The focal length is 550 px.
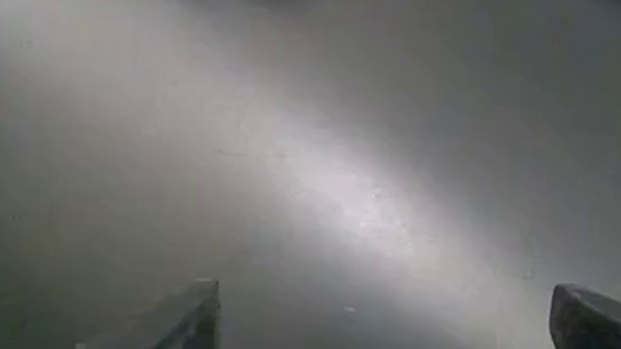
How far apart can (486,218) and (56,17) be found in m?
0.260

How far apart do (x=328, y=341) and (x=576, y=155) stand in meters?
0.144

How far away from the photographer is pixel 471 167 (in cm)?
25.7

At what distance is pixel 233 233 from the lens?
26.7cm

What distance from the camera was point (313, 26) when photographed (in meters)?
0.294

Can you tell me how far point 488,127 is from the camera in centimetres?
26.2

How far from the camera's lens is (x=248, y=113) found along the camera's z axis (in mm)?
285

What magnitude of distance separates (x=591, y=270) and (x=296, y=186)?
0.141m

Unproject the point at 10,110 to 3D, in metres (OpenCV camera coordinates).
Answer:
(-0.162, -0.034, 0.308)

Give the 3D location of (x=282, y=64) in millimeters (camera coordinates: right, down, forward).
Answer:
(-14, -56, 290)

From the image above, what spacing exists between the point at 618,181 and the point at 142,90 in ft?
0.793

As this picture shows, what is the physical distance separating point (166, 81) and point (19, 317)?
5.48 inches

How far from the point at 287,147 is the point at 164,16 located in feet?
0.349

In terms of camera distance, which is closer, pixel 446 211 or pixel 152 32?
pixel 446 211

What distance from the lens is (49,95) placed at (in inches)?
12.11

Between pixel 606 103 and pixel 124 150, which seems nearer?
pixel 606 103

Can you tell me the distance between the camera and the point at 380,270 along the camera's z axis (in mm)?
250

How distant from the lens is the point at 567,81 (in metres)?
0.262

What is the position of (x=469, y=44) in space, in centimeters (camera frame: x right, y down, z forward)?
(8.1, -6.5, 27.7)

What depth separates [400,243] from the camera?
0.252 m

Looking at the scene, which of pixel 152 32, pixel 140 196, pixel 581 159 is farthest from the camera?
pixel 152 32

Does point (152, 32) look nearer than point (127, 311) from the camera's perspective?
No

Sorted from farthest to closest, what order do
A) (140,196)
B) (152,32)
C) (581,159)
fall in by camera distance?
(152,32), (140,196), (581,159)
